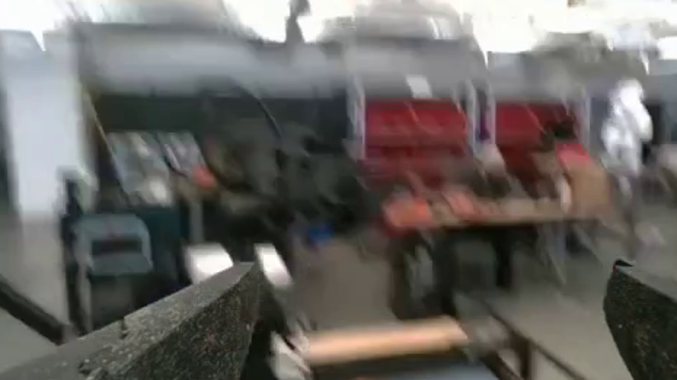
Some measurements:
| point column 558, row 316 depth estimate | 290 centimeters |
| point column 580, row 315 or point column 476, row 95 nearer camera | point column 580, row 315 |
| farther of point column 214, row 95 and point column 274, row 254 | point column 214, row 95 |
| point column 551, row 0 depth from viewpoint | 392 centimeters |
| distance camera to point column 543, row 326 | 275 centimeters |
